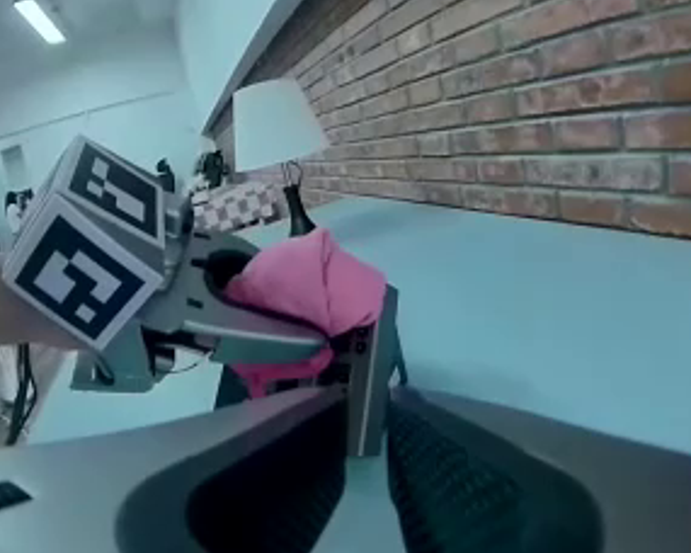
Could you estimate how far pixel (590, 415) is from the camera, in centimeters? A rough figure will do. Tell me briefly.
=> The estimated depth of pixel (590, 415) from the camera is 23 centimeters.
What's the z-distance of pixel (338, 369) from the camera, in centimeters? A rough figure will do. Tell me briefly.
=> Looking through the camera, pixel (338, 369) is about 28 centimeters away.
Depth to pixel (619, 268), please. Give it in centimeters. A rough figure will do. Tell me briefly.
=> From where the picture was taken, pixel (619, 268) is about 37 centimeters away.
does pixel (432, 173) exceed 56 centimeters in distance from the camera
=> yes
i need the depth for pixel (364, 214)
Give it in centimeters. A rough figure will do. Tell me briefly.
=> Along the camera's viewing axis, pixel (364, 214) is 92 centimeters out.
